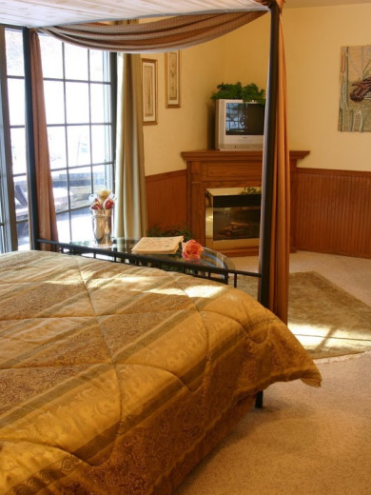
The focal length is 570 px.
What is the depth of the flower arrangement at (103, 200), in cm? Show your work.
Edge pixels: (89, 199), (114, 199)
Actual size ≈ 17.0 cm
Size in pixels = 114 - 89 = 25 px
Distance = focal length × actual size / size in pixels = 570 × 17.0 / 25 = 387.6 cm
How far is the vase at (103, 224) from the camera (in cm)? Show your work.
Edge pixels: (101, 209), (101, 244)
Actual size ≈ 23.3 cm
Size in pixels = 244 - 209 = 35 px
Distance = focal length × actual size / size in pixels = 570 × 23.3 / 35 = 379.5 cm
